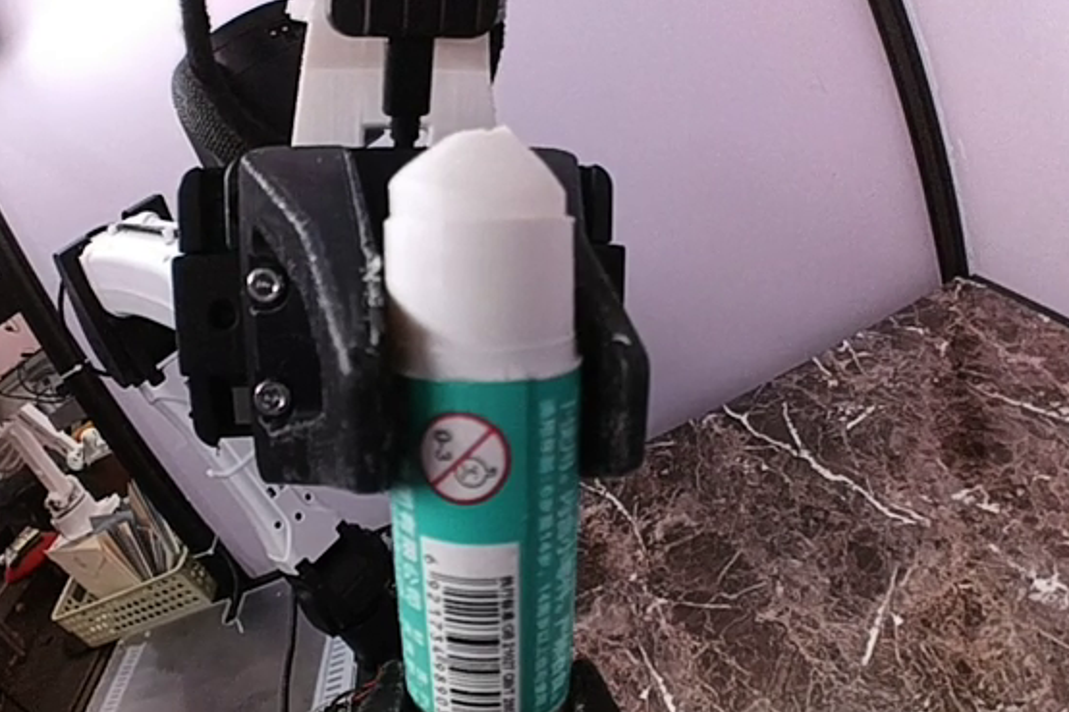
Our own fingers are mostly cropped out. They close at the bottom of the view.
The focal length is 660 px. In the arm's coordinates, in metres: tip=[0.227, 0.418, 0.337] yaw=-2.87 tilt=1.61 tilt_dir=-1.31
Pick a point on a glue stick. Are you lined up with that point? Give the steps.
Glue stick: pixel (487, 527)
Where the gripper would land if lowered vertically: below the picture
Gap right in the picture ≈ 0.017 m
Gap up in the picture ≈ -0.010 m, after correcting for the viewing angle (in raw pixels, the point is above the landing spot)
Picture right, in the arm's axes = (cos(yaw), sin(yaw)) = (cos(-2.87), sin(-2.87)) = (-0.963, -0.268)
Picture up, in the arm's axes = (-sin(yaw), cos(yaw)) = (0.268, -0.963)
Move = gap right × picture right + gap up × picture up = 0.017 × (-0.963, -0.268) + (-0.010) × (0.268, -0.963) = (-0.019, 0.005) m
Goal = tip + move = (0.227, 0.418) + (-0.019, 0.005) = (0.208, 0.423) m
Distance to move = √((-0.019)² + 0.005²) = 0.01965 m
Lined up (within 0.02 m)? 0.01965 < 0.02, so yes
